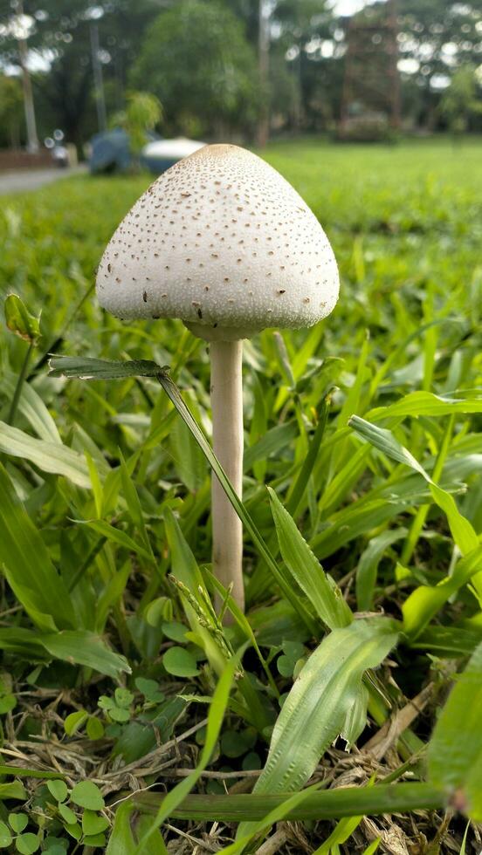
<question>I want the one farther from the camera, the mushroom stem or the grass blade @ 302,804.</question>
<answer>the mushroom stem</answer>
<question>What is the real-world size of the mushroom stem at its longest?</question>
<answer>9 cm</answer>
